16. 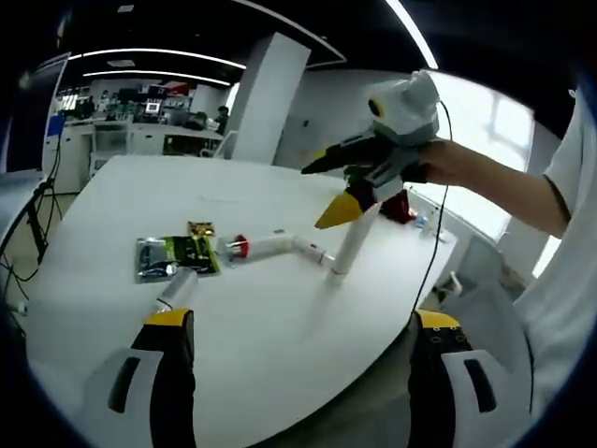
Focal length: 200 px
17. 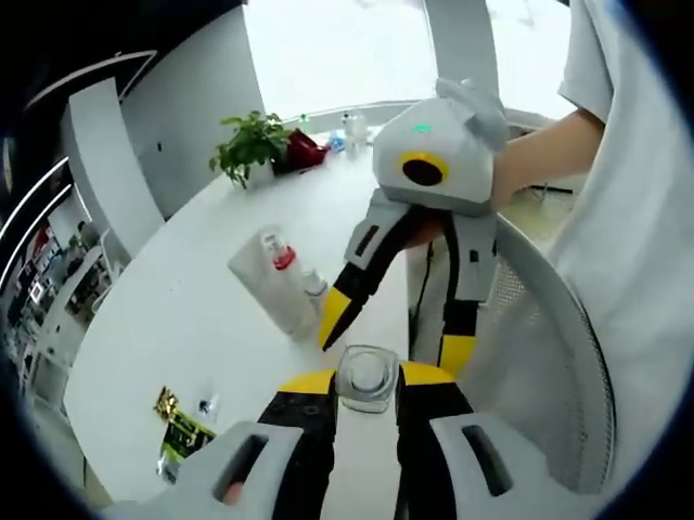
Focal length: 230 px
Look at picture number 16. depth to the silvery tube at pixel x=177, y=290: 9.0 inches
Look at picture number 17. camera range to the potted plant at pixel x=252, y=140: 30.5 inches
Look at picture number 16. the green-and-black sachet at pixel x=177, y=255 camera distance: 12.5 inches
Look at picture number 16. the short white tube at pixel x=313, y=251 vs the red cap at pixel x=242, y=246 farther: the short white tube
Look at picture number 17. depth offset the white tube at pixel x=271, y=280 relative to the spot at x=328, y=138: -47.8 inches
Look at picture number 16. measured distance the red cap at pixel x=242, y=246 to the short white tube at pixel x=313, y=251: 6.4 inches
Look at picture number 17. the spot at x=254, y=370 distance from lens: 12.5 inches
